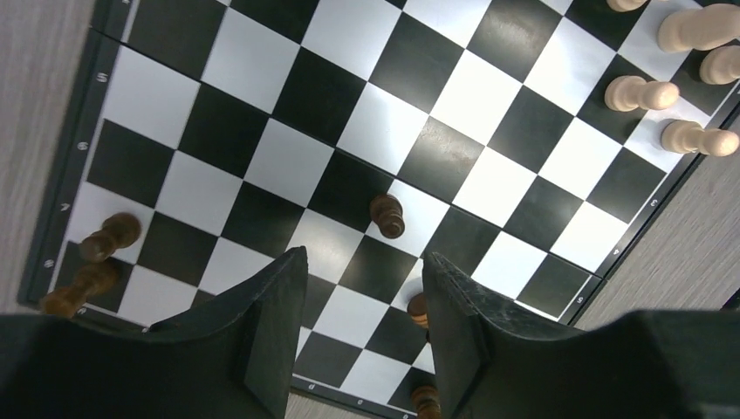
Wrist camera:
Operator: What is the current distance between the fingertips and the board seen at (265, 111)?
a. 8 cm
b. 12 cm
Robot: a
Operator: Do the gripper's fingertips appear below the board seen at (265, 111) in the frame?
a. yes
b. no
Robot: a
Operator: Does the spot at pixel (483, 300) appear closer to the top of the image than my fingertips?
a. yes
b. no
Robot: b
